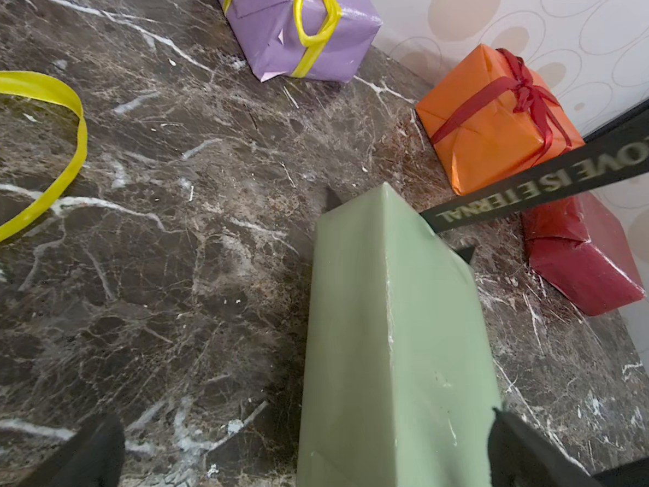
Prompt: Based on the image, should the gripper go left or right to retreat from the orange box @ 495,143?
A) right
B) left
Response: B

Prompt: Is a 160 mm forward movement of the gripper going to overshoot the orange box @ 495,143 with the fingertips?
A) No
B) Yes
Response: A

